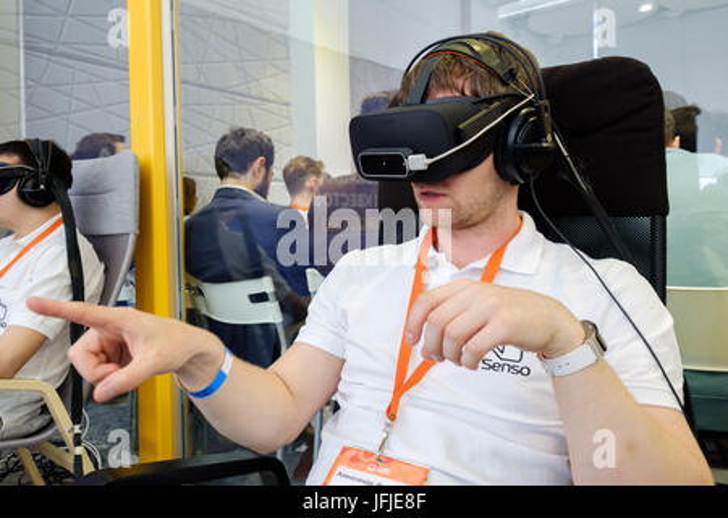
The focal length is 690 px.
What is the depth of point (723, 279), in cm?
110.0
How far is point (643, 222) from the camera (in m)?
0.886
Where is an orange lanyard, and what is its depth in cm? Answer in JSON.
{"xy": [413, 297], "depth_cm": 90.0}
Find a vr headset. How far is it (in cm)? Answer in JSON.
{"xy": [460, 122], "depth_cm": 77.9}
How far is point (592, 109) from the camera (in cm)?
89.2
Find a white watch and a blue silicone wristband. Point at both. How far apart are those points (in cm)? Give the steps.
White watch: at (578, 353), depth: about 63.5 cm
Blue silicone wristband: at (217, 377), depth: about 78.8 cm
Difference in the image plane: about 36.6 cm
Depth difference = 78.8 - 63.5 = 15.3 cm
Distance = sqrt(difference in the image plane^2 + depth difference^2) = sqrt(36.6^2 + 15.3^2) = 39.7 cm
